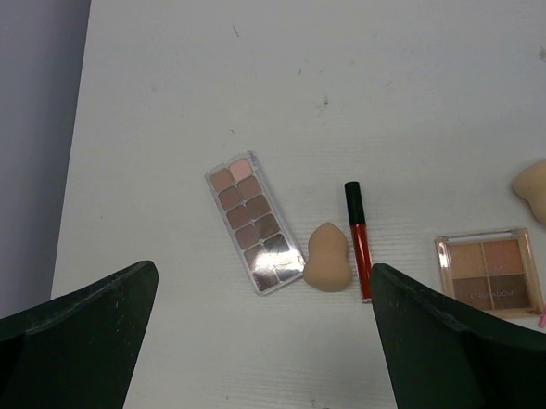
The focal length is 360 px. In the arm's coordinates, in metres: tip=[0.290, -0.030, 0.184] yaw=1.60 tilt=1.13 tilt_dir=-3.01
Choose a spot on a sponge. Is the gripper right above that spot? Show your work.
Sponge: pixel (328, 260)
Going straight down, the gripper lands at: (311, 293)
Error right in the picture ≈ 0.018 m
Error up in the picture ≈ 0.023 m
Picture right, in the arm's axes = (cos(yaw), sin(yaw)) = (cos(1.60), sin(1.60)) = (-0.029, 1.000)
Picture up, in the arm's axes = (-sin(yaw), cos(yaw)) = (-1.000, -0.029)
Move = error right × picture right + error up × picture up = 0.018 × (-0.029, 1.000) + 0.023 × (-1.000, -0.029) = (-0.024, 0.017) m
Target = tip + move = (0.290, -0.030) + (-0.024, 0.017) = (0.266, -0.013) m
Distance to move = √((-0.024)² + 0.017²) = 0.029 m
Lined up (within 0.02 m)? 0.029 ≥ 0.02, so no
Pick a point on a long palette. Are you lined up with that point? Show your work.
Long palette: pixel (254, 223)
Going straight down, the gripper lands at: (311, 293)
Error right in the picture ≈ -0.050 m
Error up in the picture ≈ 0.063 m
Picture right, in the arm's axes = (cos(yaw), sin(yaw)) = (cos(1.60), sin(1.60)) = (-0.029, 1.000)
Picture up, in the arm's axes = (-sin(yaw), cos(yaw)) = (-1.000, -0.029)
Move = error right × picture right + error up × picture up = -0.050 × (-0.029, 1.000) + 0.063 × (-1.000, -0.029) = (-0.062, -0.052) m
Target = tip + move = (0.290, -0.030) + (-0.062, -0.052) = (0.228, -0.082) m
Distance to move = √((-0.062)² + (-0.052)²) = 0.081 m
Lined up (within 0.02 m)? 0.081 ≥ 0.02, so no
